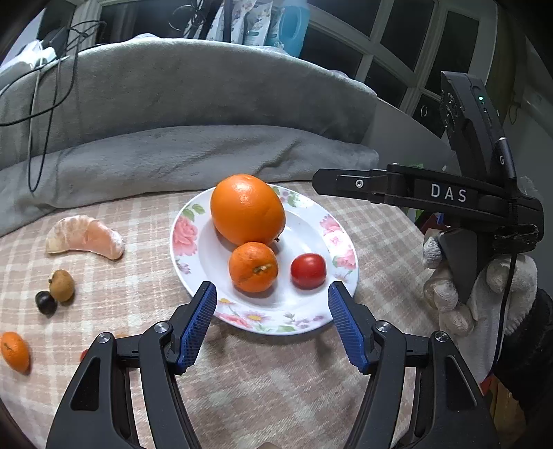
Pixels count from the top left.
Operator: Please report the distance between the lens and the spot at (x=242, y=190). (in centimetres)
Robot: roughly 18.1 cm
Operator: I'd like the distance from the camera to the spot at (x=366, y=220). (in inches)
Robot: roughly 12.8 in
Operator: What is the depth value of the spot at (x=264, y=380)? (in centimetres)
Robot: roughly 13.0 cm
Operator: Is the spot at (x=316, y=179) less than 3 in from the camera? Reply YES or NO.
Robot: NO
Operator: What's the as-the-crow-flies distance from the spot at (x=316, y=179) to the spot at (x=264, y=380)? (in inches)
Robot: roughly 6.0 in
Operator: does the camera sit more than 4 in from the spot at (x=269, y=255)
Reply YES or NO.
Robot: YES
